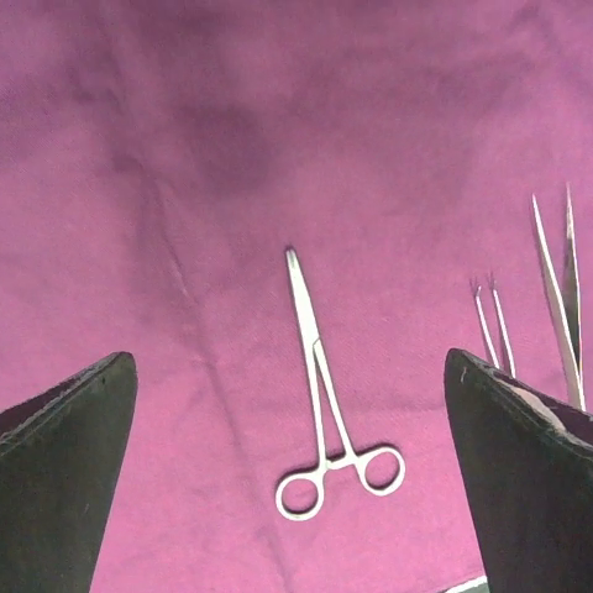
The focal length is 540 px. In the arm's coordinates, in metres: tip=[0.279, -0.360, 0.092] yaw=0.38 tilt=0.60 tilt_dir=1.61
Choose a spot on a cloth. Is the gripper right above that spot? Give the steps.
Cloth: at (56, 166)
Where the gripper would land: (247, 283)
Gap right in the picture ≈ -0.068 m
Gap up in the picture ≈ 0.050 m
Picture right, in the arm's axes = (cos(yaw), sin(yaw)) = (cos(0.38), sin(0.38)) = (0.929, 0.371)
Picture up, in the arm's axes = (-sin(yaw), cos(yaw)) = (-0.371, 0.929)
Move = gap right × picture right + gap up × picture up = -0.068 × (0.929, 0.371) + 0.050 × (-0.371, 0.929) = (-0.082, 0.021) m
Goal = tip + move = (0.279, -0.360) + (-0.082, 0.021) = (0.197, -0.339) m
Length of the move = √((-0.082)² + 0.021²) = 0.085 m
Lined up (within 0.02 m)? 0.085 ≥ 0.02, so no
